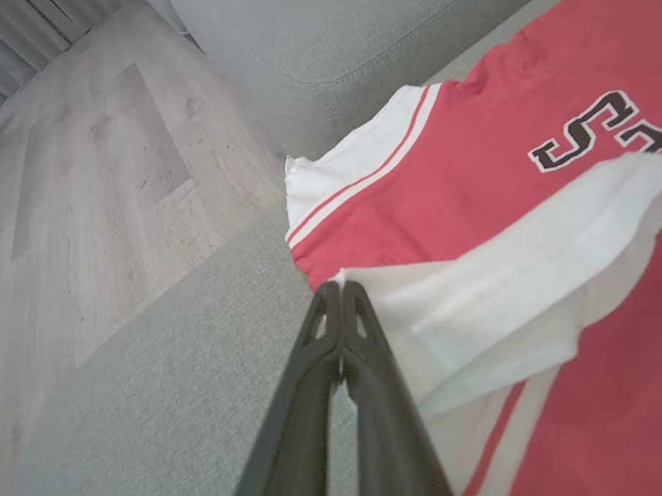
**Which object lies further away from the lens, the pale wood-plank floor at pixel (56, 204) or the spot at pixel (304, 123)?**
The pale wood-plank floor at pixel (56, 204)

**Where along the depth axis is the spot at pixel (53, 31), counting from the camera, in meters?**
2.572 meters

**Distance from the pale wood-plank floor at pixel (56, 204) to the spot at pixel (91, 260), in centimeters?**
47.6 centimeters

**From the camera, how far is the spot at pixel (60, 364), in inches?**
33.5 inches

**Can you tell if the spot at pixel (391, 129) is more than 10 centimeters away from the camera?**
Yes

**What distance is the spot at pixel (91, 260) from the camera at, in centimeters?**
103.0 centimeters

